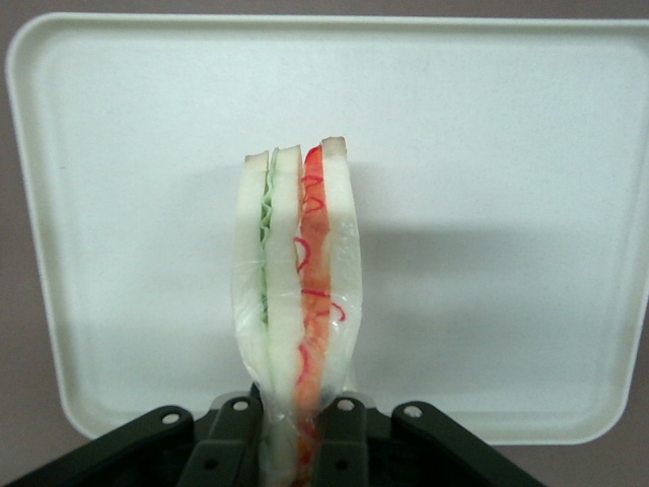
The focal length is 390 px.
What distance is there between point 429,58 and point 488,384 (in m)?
0.21

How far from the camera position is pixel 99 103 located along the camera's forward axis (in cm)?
22.7

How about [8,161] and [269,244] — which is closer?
[269,244]

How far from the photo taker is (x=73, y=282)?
0.25m

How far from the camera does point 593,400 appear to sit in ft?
0.89

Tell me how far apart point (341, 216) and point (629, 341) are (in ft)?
0.80

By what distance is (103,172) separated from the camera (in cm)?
23.6

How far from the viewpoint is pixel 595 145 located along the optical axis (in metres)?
0.23

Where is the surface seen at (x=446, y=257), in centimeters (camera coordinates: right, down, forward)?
(7.6, 0.5, 25.0)

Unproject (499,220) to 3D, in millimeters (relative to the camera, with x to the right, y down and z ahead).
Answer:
(107, -18, 244)

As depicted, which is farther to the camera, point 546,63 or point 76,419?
point 76,419

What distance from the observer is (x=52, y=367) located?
268 millimetres

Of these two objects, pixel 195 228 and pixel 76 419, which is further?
pixel 76 419

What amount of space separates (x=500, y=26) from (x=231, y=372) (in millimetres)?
267

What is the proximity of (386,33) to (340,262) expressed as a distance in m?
0.16

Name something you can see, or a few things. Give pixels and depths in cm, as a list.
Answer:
- tray [507,151]: 23.5 cm
- sandwich [296,304]: 12.5 cm

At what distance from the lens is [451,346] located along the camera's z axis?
264 millimetres

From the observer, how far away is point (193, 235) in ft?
0.80
